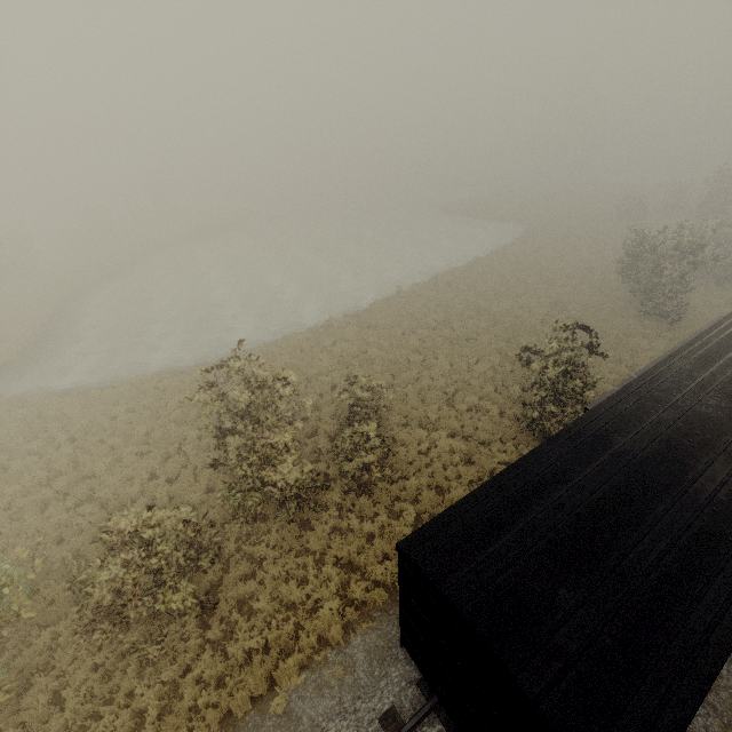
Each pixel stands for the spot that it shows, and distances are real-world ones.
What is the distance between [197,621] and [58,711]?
10.4ft

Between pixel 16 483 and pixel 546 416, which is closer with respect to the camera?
pixel 546 416

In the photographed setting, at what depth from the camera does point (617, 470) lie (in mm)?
6484

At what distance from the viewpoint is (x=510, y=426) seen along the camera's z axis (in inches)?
621

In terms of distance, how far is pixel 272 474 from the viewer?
1105 cm

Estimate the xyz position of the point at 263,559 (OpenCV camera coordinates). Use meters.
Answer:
(-3.21, 6.08, 11.48)

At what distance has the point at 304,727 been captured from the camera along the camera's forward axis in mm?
7742

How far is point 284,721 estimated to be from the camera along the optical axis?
7.88 meters

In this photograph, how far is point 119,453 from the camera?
15242mm

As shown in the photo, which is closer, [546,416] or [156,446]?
[546,416]

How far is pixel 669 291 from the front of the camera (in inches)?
824

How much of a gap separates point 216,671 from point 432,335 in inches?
723

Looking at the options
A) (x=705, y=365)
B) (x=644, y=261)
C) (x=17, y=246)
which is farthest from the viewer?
(x=17, y=246)

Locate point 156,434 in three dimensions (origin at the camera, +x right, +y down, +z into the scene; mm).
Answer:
(-9184, 2978, 16016)

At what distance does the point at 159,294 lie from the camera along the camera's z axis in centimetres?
3356

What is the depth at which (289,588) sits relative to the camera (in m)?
10.3

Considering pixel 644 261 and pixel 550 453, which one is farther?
pixel 644 261

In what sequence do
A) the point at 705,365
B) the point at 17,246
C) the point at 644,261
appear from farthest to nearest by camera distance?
the point at 17,246 > the point at 644,261 > the point at 705,365

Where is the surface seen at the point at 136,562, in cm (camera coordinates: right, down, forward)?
(-527, 451, 841)
